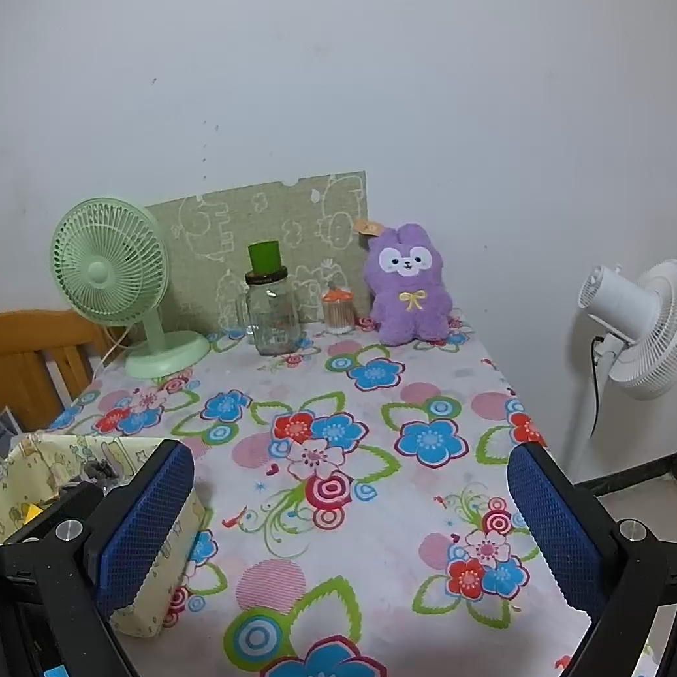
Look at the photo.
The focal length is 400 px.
* **closer one (the green fan at (108, 245), the purple plush bear at (405, 266)):** The green fan.
* **the purple plush bear at (405, 266) physical width:** 12 cm.
